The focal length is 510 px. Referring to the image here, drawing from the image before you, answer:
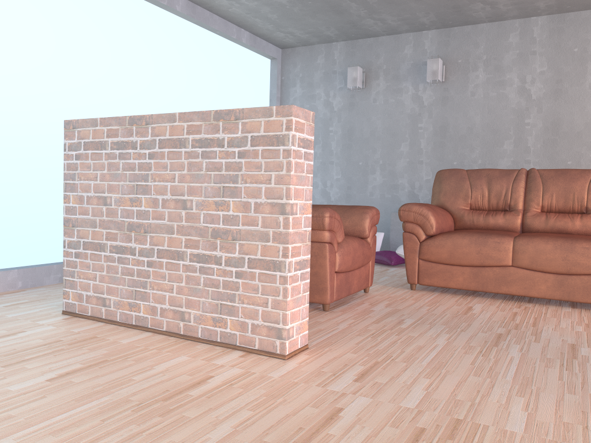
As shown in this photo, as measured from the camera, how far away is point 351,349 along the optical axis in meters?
2.31

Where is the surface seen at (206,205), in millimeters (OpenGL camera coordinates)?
(-400, 74, -2312)

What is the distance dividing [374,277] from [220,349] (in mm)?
2390

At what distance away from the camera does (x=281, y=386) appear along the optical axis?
1844 mm

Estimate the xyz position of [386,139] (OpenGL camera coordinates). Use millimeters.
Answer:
(1009, 906, -5680)

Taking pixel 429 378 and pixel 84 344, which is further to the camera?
pixel 84 344

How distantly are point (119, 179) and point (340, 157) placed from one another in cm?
370

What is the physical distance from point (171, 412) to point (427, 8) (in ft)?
14.5

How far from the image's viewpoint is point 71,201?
2.75 m

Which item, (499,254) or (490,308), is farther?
(499,254)

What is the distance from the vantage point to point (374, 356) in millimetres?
2223

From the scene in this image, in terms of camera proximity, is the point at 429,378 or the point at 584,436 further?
the point at 429,378

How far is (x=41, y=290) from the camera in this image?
11.3 feet

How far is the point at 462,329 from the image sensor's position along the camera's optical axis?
2.72 m

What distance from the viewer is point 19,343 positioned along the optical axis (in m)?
2.26

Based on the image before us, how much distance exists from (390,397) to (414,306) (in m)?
1.58

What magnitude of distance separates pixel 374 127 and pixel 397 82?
0.54 m

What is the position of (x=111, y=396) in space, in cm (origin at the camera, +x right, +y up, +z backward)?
(-62, -58, -171)

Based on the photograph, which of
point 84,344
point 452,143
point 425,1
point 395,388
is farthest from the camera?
point 452,143

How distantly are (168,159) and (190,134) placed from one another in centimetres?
18

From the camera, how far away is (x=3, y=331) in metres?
2.44

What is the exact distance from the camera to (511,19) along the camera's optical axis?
503 centimetres

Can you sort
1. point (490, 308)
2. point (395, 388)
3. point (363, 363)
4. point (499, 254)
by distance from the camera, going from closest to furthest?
point (395, 388)
point (363, 363)
point (490, 308)
point (499, 254)
